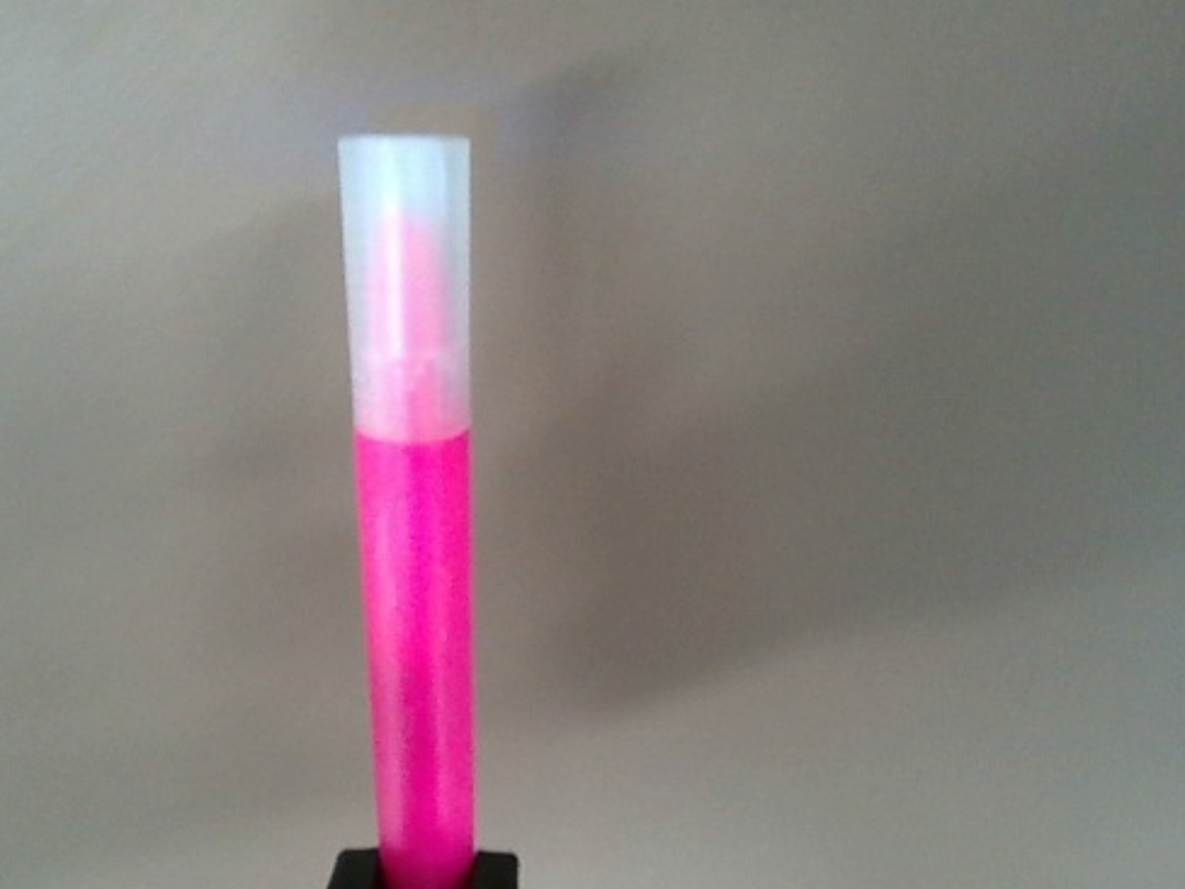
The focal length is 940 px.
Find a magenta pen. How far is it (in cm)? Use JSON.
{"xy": [404, 183], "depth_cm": 11.6}
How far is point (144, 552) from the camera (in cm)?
19.3
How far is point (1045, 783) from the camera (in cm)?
23.0
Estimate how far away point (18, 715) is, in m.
0.216
